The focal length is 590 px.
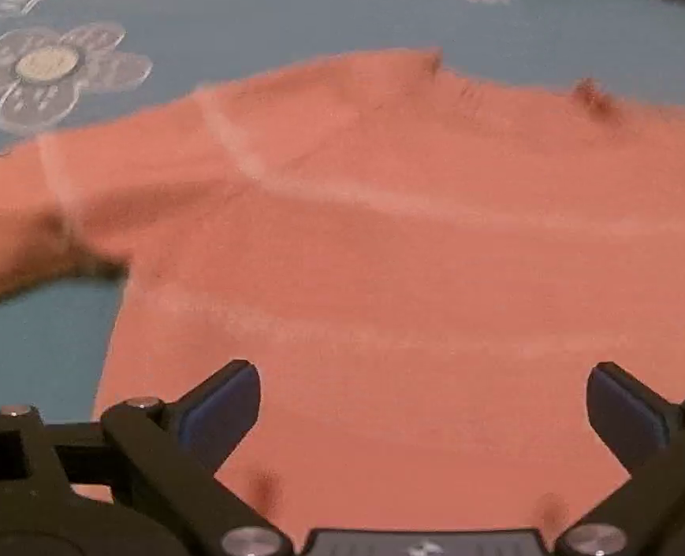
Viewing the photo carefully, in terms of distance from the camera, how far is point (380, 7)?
1.698ft

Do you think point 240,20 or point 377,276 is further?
point 240,20

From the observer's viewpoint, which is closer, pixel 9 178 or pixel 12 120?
pixel 9 178

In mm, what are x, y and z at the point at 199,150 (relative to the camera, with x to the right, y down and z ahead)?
(-79, -68, 308)

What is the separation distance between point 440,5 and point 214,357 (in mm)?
467

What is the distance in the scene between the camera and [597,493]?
7.49 inches

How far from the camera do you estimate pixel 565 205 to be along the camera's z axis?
1.028 ft

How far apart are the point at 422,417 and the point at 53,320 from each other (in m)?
0.158

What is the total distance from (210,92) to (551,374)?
10.32 inches

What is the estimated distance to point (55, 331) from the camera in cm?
22.7

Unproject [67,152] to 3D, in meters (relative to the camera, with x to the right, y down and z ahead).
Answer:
(-0.156, -0.066, 0.299)

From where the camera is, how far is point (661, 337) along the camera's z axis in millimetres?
245

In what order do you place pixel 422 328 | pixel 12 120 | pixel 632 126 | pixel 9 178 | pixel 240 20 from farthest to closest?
1. pixel 240 20
2. pixel 632 126
3. pixel 12 120
4. pixel 9 178
5. pixel 422 328

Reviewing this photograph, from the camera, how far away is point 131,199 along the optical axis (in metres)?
0.256

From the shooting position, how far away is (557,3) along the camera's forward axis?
24.16 inches

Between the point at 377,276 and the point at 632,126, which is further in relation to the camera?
the point at 632,126

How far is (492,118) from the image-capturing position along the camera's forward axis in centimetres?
37.4

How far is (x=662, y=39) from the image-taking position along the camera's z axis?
579 mm

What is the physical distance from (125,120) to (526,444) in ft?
0.921

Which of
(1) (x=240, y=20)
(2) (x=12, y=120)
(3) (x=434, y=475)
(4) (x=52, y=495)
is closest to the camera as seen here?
(4) (x=52, y=495)

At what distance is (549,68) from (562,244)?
0.803ft

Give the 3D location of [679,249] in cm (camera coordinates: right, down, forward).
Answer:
(19.0, -1.4, 29.4)

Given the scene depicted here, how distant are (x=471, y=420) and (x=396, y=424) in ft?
0.094
